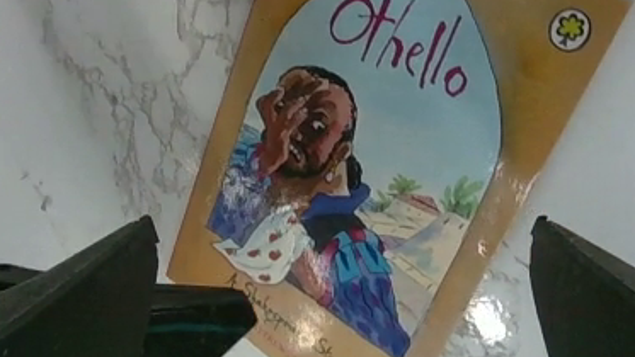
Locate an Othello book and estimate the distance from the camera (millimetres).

column 370, row 160, 258 millimeters

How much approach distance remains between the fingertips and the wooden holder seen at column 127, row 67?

There isn't a wooden holder in this view.

